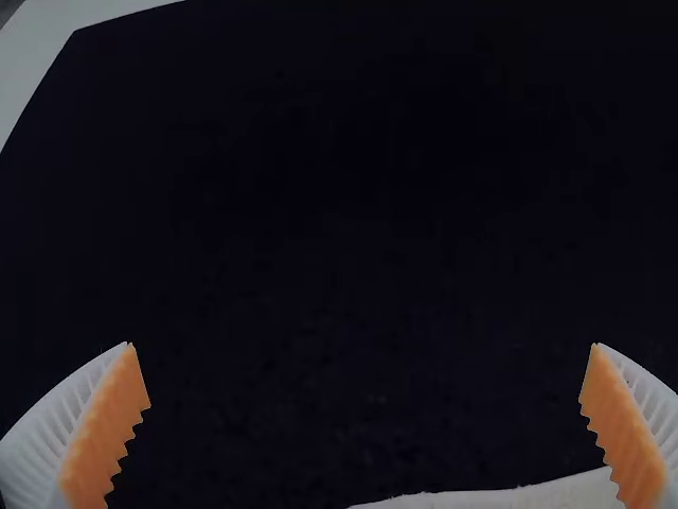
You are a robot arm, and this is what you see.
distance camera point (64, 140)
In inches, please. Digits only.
14.6

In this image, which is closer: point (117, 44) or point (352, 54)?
point (352, 54)

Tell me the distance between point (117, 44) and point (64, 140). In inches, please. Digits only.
5.2

